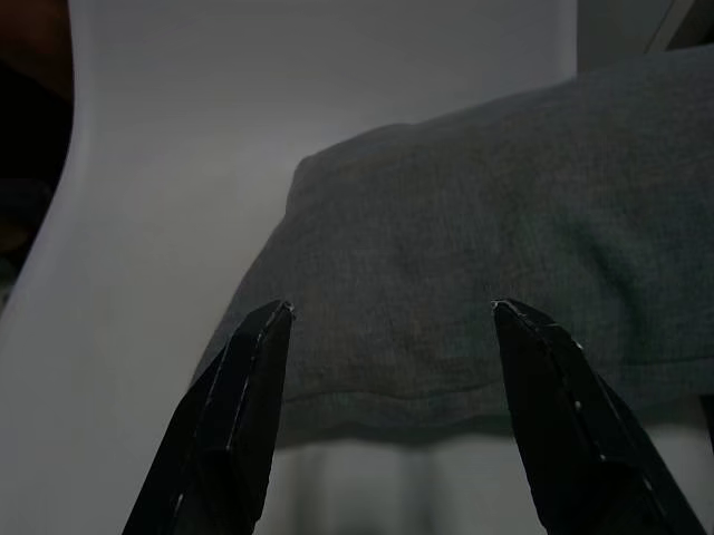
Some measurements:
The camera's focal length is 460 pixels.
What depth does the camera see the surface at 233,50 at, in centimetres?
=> 36.8 centimetres
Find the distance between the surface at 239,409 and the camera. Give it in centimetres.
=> 7.4 centimetres
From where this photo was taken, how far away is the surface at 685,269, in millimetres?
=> 166 millimetres
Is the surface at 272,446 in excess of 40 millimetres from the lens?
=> yes
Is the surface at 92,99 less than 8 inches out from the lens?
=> no
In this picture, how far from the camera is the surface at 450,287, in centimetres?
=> 18.1 centimetres
